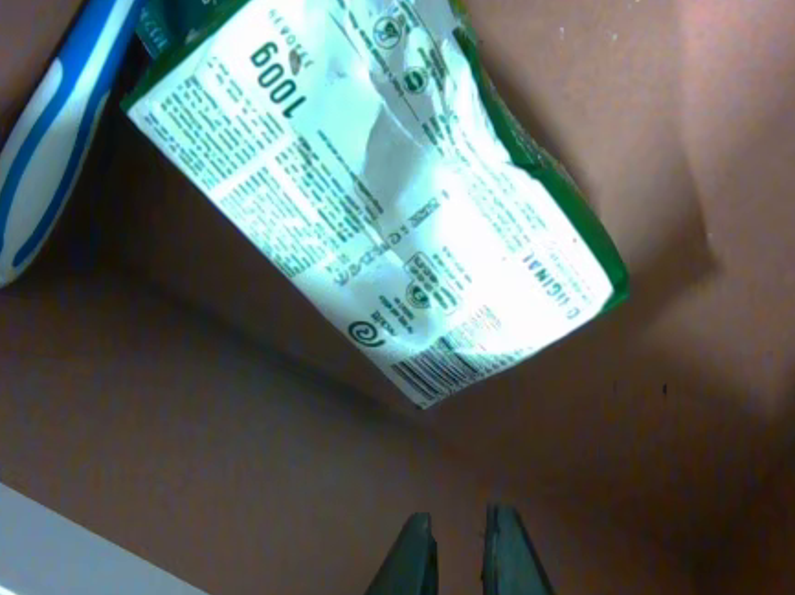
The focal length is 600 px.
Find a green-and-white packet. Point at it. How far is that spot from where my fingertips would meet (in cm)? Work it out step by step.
Where the fingertips would meet: at (436, 546), depth ≈ 9.5 cm
Green-and-white packet: at (322, 111), depth ≈ 9.8 cm
Ahead = object depth − fingertip depth = 9.8 − 9.5 = 0.3 cm
Right of the fingertips ≈ -1.9 cm
Down from the fingertips ≈ -7.1 cm
Total distance = √(ahead² + right² + down²) = √(0.3² + (-1.9)² + (-7.1)²) = 7.4 cm
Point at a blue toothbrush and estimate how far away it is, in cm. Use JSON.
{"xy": [44, 153], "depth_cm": 11.6}
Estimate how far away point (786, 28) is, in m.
0.121
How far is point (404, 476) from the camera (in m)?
0.139
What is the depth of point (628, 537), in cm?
16.1
